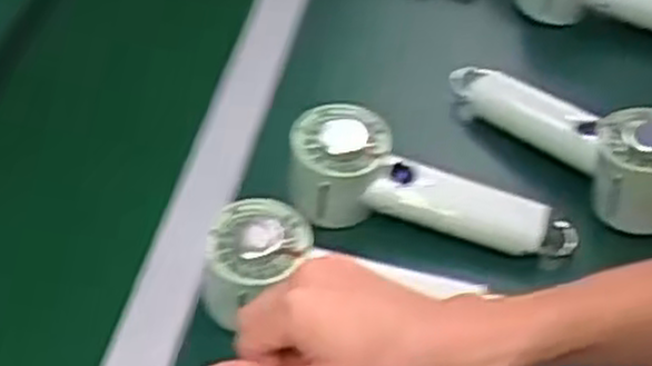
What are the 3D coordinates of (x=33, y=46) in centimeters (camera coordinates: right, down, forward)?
(-51.1, -24.0, 155.6)

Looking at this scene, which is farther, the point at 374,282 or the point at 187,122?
the point at 187,122

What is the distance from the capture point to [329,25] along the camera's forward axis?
32.01 inches

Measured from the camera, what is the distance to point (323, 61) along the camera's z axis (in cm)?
80.7

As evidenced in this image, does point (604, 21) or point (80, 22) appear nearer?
point (604, 21)

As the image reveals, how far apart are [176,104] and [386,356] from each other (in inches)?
56.62

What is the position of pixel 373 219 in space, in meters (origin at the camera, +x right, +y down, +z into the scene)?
(0.033, 0.025, 0.611)

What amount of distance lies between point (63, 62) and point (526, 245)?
1.217 meters

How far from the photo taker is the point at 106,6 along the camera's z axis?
60.04 inches

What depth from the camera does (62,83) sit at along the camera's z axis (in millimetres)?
1653

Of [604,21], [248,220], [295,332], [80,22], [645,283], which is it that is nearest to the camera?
[295,332]

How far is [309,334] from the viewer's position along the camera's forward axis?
42.7 centimetres

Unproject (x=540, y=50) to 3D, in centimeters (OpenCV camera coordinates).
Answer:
(18.6, -11.5, 76.3)

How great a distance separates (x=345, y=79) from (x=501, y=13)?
0.502 ft

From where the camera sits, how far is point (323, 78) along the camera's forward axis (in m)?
0.800

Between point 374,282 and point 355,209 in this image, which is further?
point 355,209

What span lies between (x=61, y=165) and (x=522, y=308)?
1.518 meters

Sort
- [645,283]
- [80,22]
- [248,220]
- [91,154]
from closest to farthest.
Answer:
[645,283], [248,220], [80,22], [91,154]

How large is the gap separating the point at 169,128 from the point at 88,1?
403 millimetres

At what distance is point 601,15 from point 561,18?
3.3 cm

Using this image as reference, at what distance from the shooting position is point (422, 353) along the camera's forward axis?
0.424 metres

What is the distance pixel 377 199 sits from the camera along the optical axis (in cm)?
60.0

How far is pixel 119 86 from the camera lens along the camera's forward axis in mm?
1706
